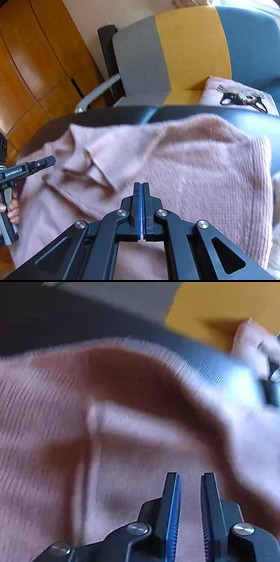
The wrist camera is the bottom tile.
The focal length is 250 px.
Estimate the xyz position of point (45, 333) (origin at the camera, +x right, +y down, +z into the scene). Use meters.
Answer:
(-0.114, -0.098, 0.267)

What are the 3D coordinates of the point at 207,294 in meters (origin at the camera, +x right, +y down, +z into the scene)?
(0.198, -0.401, 0.698)

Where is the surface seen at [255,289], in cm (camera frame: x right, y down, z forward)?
(34.6, -42.1, 65.4)

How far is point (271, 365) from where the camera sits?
65.8 cm

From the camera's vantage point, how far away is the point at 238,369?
0.328m

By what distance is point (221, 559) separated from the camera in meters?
0.067

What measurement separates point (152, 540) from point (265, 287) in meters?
0.824

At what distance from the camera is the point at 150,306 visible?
29.73 inches

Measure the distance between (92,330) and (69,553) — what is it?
272 millimetres

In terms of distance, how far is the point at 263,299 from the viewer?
666 millimetres

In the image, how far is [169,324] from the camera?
781mm

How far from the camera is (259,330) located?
2.402 ft

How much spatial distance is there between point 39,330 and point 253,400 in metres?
0.278

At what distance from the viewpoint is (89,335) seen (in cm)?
28.6

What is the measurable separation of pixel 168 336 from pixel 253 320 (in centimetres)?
55.4

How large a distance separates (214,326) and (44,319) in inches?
24.55

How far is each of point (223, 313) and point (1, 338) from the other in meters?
0.691

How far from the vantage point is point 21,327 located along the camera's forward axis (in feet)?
0.866
